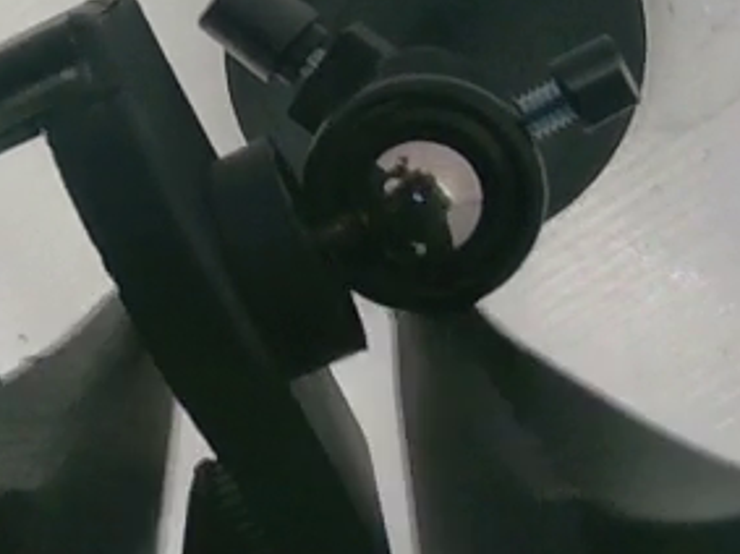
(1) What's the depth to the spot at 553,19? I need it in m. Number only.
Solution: 0.266
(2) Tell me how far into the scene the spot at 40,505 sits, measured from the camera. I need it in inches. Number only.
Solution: 2.8
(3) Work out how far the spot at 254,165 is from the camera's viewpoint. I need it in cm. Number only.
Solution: 11.3
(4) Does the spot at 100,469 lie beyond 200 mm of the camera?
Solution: Nope.
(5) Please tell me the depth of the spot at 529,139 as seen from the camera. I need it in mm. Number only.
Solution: 113
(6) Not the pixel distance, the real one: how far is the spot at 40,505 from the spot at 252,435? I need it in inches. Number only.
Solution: 1.6
